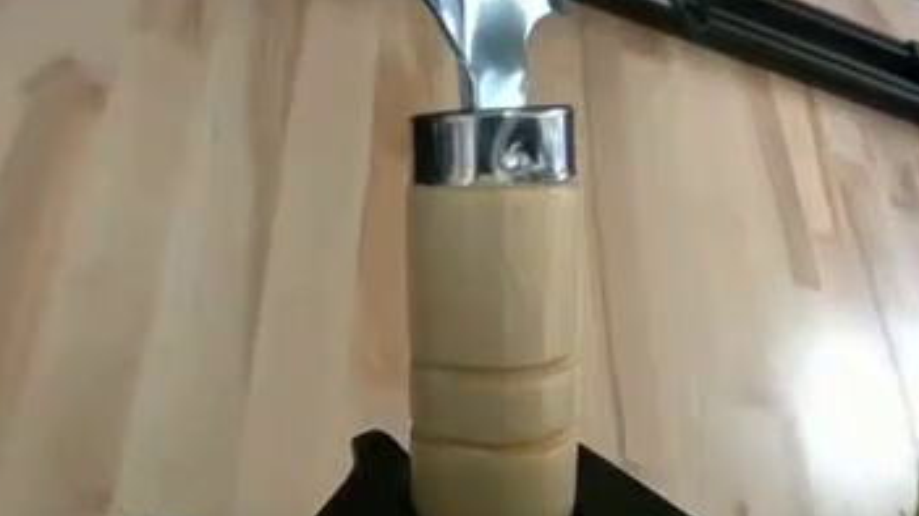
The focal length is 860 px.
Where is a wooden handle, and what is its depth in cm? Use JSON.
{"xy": [496, 234], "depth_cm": 7.8}
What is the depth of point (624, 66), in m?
0.581
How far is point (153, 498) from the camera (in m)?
0.335
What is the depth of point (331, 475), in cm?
36.7
